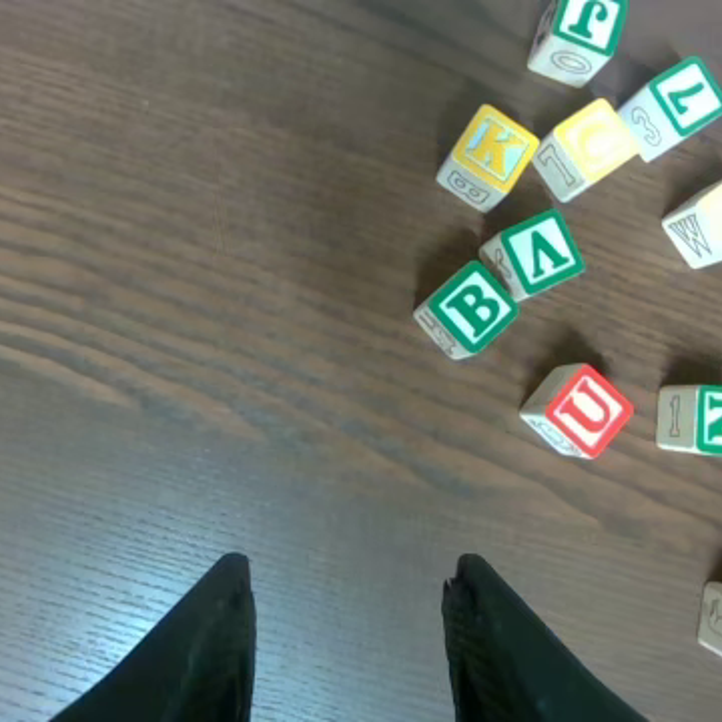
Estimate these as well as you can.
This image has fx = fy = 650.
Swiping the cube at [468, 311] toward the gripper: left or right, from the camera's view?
left
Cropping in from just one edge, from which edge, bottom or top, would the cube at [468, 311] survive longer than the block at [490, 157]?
top
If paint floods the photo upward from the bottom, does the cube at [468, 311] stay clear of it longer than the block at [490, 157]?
no
